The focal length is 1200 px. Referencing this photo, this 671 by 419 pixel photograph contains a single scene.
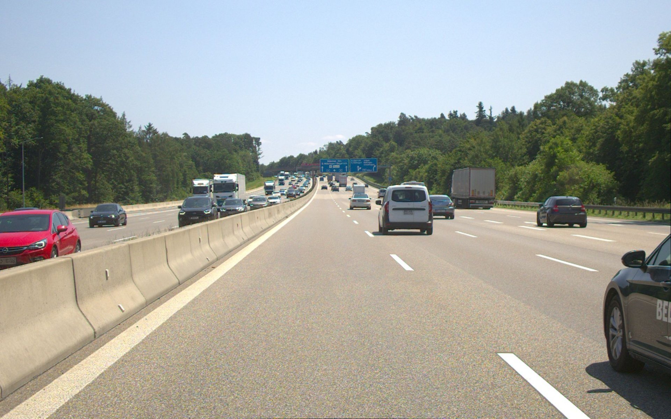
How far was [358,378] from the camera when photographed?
9.67m

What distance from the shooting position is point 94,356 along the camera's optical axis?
1086cm

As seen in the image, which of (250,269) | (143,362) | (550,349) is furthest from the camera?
(250,269)

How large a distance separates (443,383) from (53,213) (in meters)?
21.6

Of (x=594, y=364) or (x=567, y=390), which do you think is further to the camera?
(x=594, y=364)

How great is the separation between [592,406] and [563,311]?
22.3 ft

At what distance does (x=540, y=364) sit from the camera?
1062cm

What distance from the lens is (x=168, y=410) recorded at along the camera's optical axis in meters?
8.19

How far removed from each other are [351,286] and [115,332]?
22.2ft

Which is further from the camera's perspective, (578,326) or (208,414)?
(578,326)

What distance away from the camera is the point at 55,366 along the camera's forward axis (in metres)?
9.87

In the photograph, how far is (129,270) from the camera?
47.7ft

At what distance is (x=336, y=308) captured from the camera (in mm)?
15383

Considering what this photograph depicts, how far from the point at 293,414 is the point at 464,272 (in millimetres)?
14663

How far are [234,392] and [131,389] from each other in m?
0.80

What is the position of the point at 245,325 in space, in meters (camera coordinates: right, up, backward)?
(-0.98, -1.33, -13.28)

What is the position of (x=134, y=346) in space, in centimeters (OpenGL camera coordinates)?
(-191, -135, -1150)

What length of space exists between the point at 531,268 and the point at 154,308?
1058cm

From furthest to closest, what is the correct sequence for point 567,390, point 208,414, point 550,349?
point 550,349
point 567,390
point 208,414

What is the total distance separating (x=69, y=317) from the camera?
1117 centimetres

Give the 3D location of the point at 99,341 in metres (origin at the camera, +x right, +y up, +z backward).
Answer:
(-2.29, -1.32, -11.69)

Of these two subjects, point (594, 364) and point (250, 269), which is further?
point (250, 269)

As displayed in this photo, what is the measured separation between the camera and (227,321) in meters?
13.7
